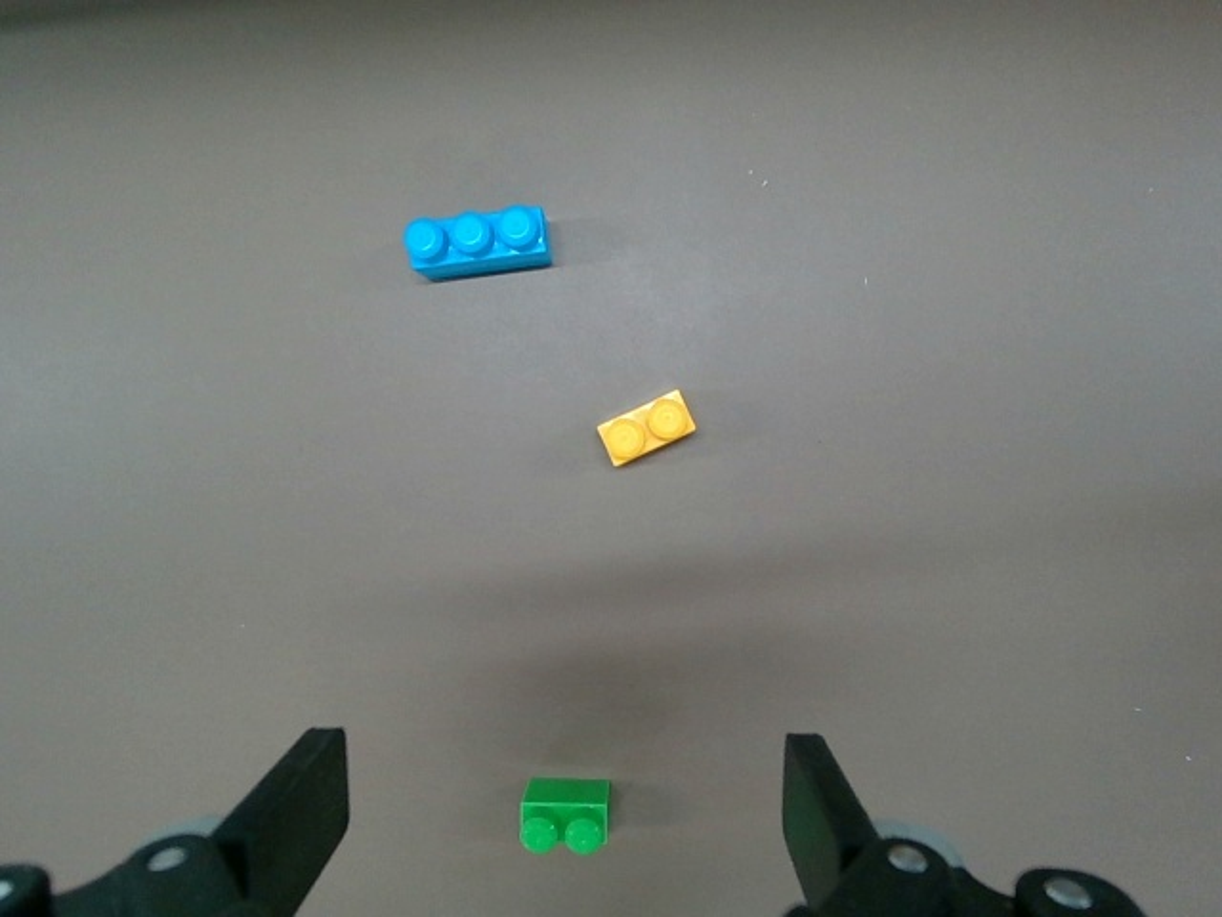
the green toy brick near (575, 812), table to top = 6 cm
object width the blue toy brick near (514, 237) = 4 cm
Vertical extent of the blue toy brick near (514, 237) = 5 cm
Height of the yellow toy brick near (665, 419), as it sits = 4 cm
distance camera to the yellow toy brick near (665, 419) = 50 cm
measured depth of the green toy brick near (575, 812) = 53 cm
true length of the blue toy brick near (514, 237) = 9 cm
